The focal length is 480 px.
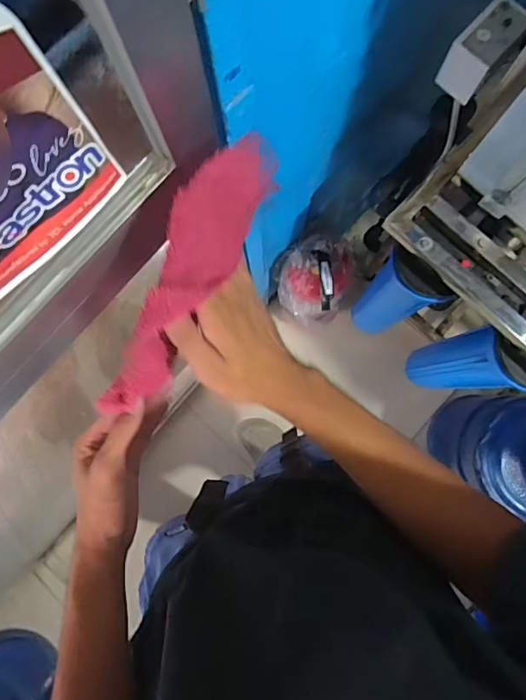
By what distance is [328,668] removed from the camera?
26.4 cm

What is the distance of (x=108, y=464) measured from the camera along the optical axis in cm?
38.7

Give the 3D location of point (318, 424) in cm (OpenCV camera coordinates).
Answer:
(4.4, 5.8, 38.2)

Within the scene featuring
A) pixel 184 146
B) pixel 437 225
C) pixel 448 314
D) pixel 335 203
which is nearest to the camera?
pixel 184 146

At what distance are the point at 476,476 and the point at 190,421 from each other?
716 mm

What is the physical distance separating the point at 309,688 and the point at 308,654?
0.03 meters

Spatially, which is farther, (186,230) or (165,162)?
(165,162)

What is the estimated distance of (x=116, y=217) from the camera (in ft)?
1.21

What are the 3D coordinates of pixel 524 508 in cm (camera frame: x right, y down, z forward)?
(51.0, 30.8, 95.7)

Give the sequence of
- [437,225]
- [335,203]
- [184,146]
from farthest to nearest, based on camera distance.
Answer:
[335,203]
[437,225]
[184,146]

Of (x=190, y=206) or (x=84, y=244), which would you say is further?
(x=84, y=244)

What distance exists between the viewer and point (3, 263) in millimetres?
304

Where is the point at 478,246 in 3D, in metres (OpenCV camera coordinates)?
(0.296, -0.143, 0.658)

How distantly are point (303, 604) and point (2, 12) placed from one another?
1.164ft

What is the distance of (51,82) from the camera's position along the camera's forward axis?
0.23m

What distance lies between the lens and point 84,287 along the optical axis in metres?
0.40

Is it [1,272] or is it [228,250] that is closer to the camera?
[1,272]

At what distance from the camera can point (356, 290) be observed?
4.186 ft

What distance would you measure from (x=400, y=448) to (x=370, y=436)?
2.4cm

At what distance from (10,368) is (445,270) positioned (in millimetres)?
544

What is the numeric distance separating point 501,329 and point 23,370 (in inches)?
23.09

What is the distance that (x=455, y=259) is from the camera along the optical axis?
672mm

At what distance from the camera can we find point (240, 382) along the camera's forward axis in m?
0.36
